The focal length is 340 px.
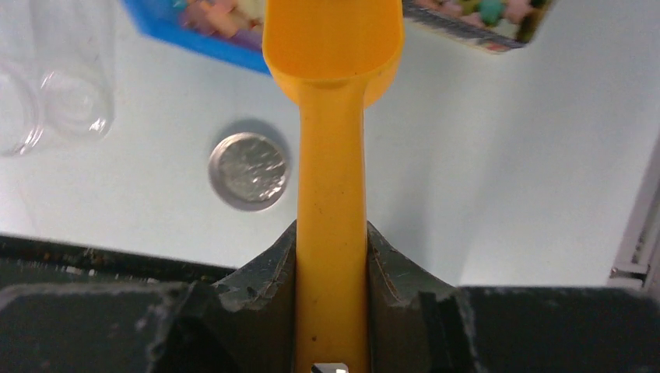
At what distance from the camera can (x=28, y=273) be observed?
415 millimetres

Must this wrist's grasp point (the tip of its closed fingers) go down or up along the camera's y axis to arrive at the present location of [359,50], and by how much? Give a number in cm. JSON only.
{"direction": "up", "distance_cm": 6.8}

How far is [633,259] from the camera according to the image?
14.70 inches

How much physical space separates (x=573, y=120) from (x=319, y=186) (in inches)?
13.41

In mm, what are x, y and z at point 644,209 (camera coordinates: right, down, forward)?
(333, 24, 354)

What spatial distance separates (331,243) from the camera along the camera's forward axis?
0.102 m

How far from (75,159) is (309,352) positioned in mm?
411

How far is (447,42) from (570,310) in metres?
0.342

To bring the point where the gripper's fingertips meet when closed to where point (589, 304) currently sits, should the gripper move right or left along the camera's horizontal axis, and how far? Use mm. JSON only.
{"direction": "right", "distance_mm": 26}

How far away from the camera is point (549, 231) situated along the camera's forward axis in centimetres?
36.1

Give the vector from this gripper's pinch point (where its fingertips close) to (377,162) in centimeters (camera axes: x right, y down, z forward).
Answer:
(4.8, -4.4, 20.7)

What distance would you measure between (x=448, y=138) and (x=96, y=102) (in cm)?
38.1

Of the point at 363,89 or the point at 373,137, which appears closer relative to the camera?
the point at 363,89

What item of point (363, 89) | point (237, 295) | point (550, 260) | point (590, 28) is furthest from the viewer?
point (550, 260)

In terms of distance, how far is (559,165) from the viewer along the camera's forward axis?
344 mm

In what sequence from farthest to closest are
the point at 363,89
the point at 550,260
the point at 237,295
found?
the point at 550,260
the point at 363,89
the point at 237,295

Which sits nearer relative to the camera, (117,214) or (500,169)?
(500,169)

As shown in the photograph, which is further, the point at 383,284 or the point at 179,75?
the point at 179,75

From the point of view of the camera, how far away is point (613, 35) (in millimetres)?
314

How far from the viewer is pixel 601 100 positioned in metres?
0.327

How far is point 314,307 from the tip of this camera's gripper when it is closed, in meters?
0.054

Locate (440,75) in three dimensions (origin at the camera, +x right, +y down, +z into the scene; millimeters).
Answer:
(107, -111, 332)

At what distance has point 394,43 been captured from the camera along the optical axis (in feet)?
0.411

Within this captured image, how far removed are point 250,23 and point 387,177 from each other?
0.198 meters

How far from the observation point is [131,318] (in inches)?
1.30

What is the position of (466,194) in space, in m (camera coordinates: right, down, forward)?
(0.143, 0.008, 0.358)

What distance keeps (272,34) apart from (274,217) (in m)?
0.274
